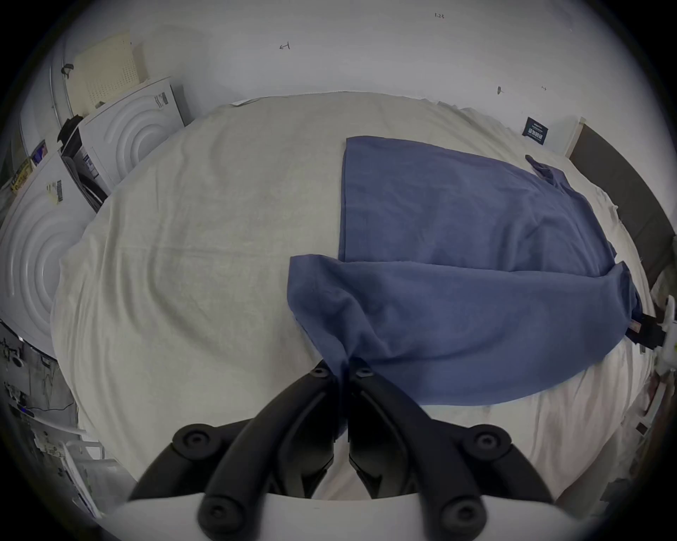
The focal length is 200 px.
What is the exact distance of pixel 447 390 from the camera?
111 mm

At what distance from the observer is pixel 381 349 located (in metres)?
0.12

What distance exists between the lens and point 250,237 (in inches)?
6.86

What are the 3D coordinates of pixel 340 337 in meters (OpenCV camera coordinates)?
(0.001, 0.043, 0.125)

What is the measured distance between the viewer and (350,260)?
0.520 feet

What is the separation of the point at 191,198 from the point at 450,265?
317mm

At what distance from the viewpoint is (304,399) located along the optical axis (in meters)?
0.07

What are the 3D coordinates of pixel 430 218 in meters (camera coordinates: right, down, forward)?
(0.090, -0.052, 0.182)

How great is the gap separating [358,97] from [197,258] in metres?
0.70

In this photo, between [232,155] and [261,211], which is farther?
[232,155]

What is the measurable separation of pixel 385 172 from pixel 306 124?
24.3 cm

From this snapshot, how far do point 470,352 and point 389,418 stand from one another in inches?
4.19

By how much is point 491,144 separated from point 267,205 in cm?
51.9

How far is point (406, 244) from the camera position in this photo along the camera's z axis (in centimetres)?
16.6

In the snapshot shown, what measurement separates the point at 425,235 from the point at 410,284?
5.6 centimetres

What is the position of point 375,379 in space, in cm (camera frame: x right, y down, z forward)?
(1.6, 4.8, 8.0)

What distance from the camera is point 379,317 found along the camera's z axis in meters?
0.13

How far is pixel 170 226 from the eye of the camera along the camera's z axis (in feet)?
0.63

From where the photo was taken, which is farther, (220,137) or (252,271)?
(220,137)

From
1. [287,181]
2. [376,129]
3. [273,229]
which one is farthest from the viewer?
[376,129]

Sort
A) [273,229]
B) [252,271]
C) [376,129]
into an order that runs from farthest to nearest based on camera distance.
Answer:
[376,129], [273,229], [252,271]

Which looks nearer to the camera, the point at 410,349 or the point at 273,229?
the point at 410,349

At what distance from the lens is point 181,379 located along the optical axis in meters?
0.11
